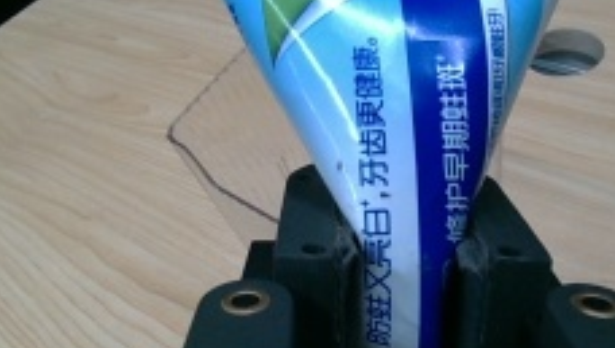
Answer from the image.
how far between point column 76, row 120 and point column 368, row 227
[centimetres]
Answer: 43.4
Based on this photo, what's the distance between the tube at column 403, row 203 and point column 90, row 346? [centimetres]
Answer: 28.1
How much more remote from the camera is point column 33, row 163 than the tube at column 403, row 203? [centimetres]
Answer: 36.7
